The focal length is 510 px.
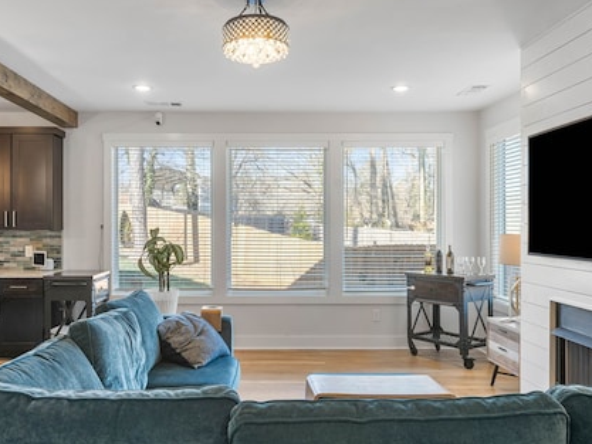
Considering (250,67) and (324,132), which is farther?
(324,132)

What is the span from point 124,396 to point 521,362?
3.17m

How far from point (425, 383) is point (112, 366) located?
1.74 metres

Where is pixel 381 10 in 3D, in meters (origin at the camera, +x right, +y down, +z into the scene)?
(0.48, -1.20, 2.91)

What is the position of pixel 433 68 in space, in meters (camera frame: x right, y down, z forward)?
(1.08, -1.21, 4.04)

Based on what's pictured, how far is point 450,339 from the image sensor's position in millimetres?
5538

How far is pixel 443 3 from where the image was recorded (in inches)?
112

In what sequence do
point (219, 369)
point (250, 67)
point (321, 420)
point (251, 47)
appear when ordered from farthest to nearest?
point (250, 67) > point (219, 369) > point (251, 47) > point (321, 420)

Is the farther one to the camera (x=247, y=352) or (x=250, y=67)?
(x=247, y=352)

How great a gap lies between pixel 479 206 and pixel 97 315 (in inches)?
168

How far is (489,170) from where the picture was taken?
17.6 feet

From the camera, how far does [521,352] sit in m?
3.63

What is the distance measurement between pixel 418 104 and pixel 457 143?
0.72 metres

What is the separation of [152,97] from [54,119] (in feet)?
3.42

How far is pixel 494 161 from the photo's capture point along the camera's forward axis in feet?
17.3

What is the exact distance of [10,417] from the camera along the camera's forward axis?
1149 mm

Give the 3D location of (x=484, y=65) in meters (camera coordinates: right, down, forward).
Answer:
(1.45, -1.20, 3.99)

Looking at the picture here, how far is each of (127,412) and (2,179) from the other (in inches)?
190

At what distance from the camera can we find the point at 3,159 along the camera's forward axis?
5074 millimetres

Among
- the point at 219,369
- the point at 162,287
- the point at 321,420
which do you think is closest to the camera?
the point at 321,420

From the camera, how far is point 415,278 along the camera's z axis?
516cm

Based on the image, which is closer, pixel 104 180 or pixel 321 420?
pixel 321 420

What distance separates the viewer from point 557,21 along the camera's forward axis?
3118mm
